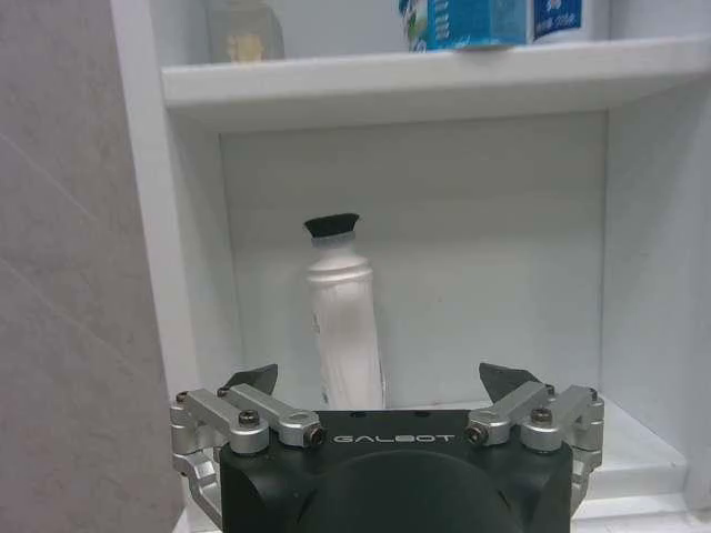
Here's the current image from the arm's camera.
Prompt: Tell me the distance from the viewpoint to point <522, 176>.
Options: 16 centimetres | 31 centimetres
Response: 31 centimetres

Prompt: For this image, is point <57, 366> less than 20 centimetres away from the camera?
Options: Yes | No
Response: No

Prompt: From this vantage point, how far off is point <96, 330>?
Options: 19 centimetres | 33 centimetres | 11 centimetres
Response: 33 centimetres

